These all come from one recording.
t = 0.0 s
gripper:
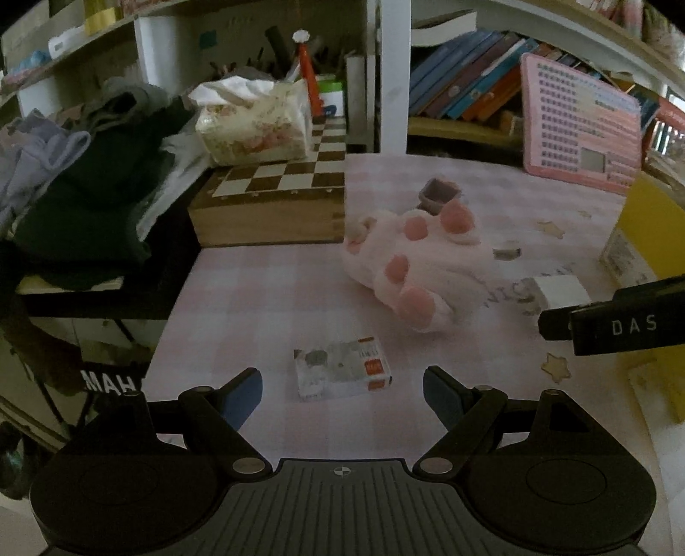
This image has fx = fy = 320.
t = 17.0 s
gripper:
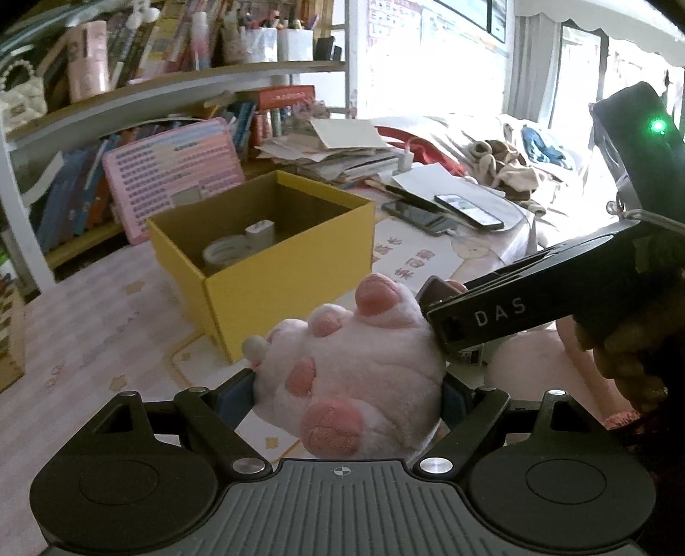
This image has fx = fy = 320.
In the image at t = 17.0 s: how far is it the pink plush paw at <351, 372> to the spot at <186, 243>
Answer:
Approximately 0.421 metres.
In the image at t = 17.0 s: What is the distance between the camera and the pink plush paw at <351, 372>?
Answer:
Estimated at 0.110 metres.
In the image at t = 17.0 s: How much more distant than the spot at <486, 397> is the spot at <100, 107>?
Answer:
The spot at <100, 107> is farther by 0.372 metres.
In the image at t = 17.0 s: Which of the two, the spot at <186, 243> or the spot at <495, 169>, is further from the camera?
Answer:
The spot at <495, 169> is further.
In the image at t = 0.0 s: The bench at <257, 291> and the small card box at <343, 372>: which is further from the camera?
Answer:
I think the bench.
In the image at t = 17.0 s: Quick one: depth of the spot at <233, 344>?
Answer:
Around 0.325 metres.
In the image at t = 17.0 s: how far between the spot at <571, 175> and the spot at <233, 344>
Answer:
The distance is about 3.143 metres.
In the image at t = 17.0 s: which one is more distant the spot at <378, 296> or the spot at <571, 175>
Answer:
the spot at <571, 175>
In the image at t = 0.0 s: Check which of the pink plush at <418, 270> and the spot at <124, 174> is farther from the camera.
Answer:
The spot at <124, 174>, by depth.
